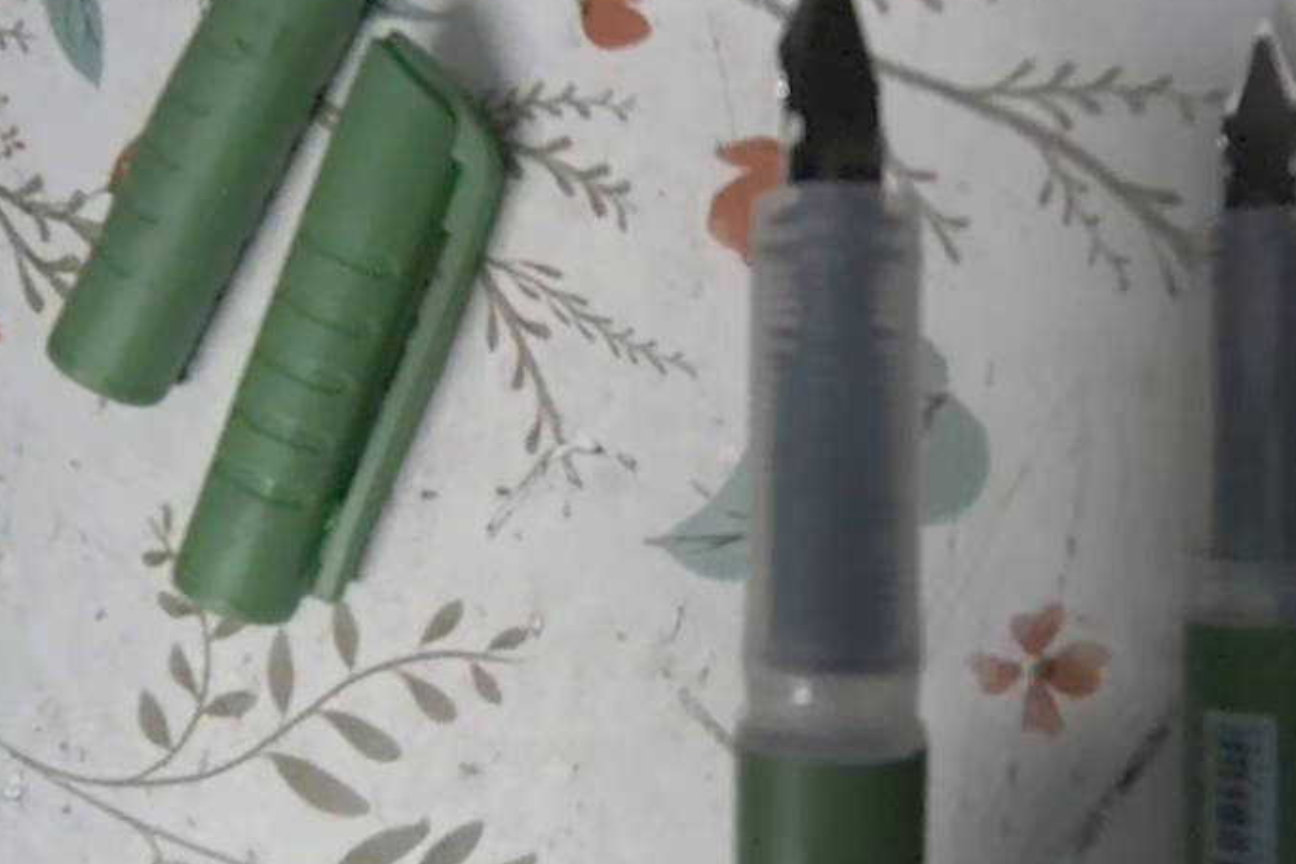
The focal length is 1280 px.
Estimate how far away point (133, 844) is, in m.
0.150
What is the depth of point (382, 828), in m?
0.139
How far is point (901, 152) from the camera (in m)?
0.120
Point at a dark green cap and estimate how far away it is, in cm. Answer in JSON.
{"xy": [398, 213], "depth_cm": 12.8}
